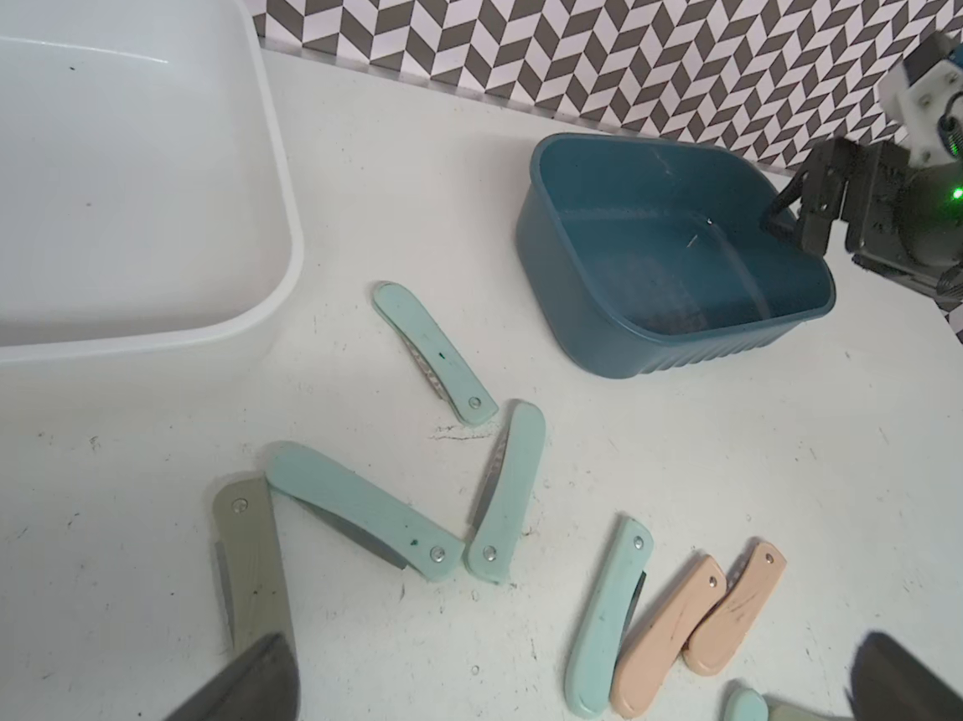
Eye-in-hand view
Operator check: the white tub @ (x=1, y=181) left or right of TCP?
Left.

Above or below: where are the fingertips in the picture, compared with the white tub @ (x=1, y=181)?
Below.

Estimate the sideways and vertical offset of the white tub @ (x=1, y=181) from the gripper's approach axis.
Left by 26.7 cm; up by 2.5 cm.

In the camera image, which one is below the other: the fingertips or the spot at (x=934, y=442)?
The fingertips.

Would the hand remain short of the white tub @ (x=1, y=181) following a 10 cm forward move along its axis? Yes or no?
Yes

